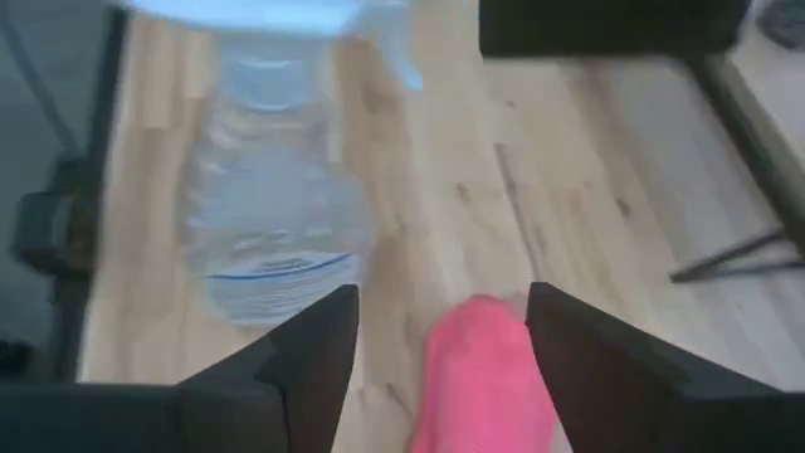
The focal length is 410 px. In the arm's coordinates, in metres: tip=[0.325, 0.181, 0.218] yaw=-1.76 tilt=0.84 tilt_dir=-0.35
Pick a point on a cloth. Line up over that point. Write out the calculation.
Cloth: at (484, 370)
Spot straight below the gripper: (366, 385)
Error right in the image ≈ 0.077 m
Error up in the image ≈ 0.007 m
Image right, in the arm's axes = (cos(yaw), sin(yaw)) = (cos(-1.76), sin(-1.76)) = (-0.188, -0.982)
Image up, in the arm's axes = (-sin(yaw), cos(yaw)) = (0.982, -0.188)
Move = error right * image right + error up * image up = 0.077 * (-0.188, -0.982) + 0.007 * (0.982, -0.188) = (-0.008, -0.077) m
New position = tip + move = (0.325, 0.181) + (-0.008, -0.077) = (0.317, 0.104) m
Length of the move = sqrt((-0.008)^2 + (-0.077)^2) = 0.077 m
Lined up already (within 0.02 m)? 0.077 >= 0.02, so no
